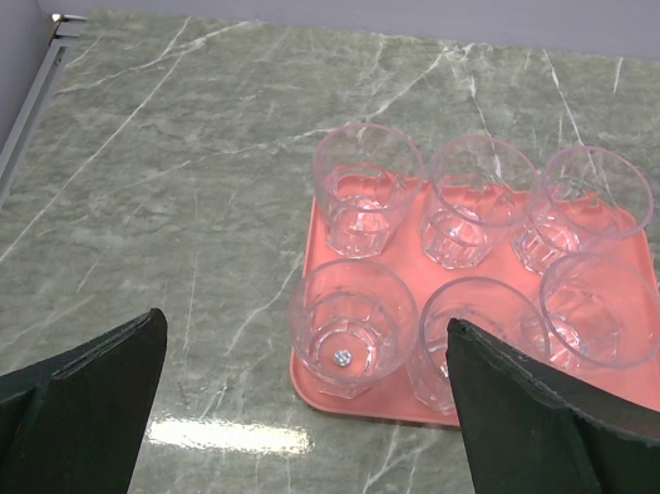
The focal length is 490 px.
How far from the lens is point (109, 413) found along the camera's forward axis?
11.0 cm

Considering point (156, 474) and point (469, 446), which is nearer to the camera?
point (469, 446)

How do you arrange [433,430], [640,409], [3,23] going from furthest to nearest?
[3,23] → [433,430] → [640,409]

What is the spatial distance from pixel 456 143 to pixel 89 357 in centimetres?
42.8

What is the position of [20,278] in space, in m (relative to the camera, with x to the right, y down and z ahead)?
(-0.262, 0.027, 0.409)

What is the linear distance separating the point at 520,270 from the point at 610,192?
0.141 metres

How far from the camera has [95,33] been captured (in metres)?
0.559

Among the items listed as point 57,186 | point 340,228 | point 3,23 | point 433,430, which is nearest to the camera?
point 433,430

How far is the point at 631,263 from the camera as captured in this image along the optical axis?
44.5cm

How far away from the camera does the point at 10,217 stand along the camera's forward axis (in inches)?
17.20

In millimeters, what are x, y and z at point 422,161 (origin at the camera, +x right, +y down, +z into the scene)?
(84, -79, 456)

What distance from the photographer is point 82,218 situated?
0.440 metres

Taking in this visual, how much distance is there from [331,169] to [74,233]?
23.9 cm

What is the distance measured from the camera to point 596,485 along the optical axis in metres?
0.066

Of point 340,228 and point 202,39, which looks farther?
point 202,39

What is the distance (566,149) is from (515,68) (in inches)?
4.83

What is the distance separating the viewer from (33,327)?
38.9 centimetres

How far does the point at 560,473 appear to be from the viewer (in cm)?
7.7

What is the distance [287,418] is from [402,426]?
87mm

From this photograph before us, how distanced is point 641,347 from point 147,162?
1.550 feet

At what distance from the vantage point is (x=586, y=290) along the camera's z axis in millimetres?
429

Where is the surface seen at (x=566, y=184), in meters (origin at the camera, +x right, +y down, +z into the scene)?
(0.233, -0.061, 0.488)

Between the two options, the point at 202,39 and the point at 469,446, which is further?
the point at 202,39
